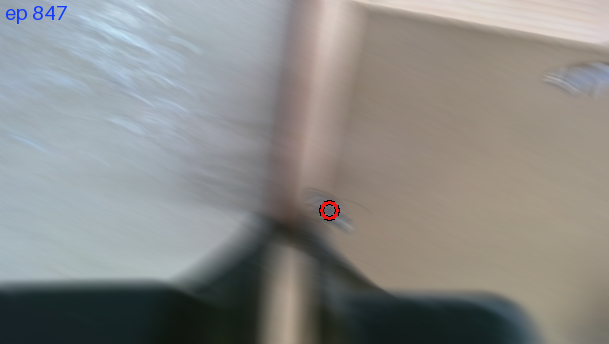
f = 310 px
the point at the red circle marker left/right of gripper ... right
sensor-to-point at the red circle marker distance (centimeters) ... 15
